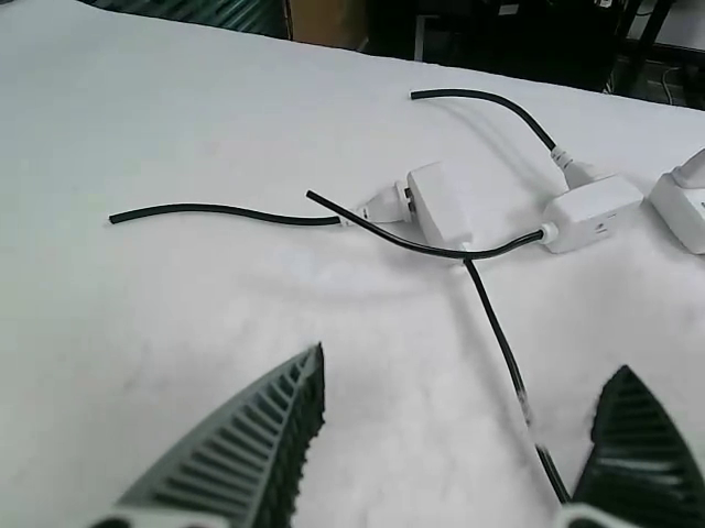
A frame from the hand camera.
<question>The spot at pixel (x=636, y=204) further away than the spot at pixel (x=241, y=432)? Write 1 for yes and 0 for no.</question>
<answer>1</answer>
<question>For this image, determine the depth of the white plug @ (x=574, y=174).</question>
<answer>Around 249 mm.</answer>
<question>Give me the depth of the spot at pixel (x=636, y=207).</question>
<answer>It's 234 mm away.</answer>
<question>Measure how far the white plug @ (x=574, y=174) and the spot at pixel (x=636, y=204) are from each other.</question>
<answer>Roughly 32 mm.</answer>
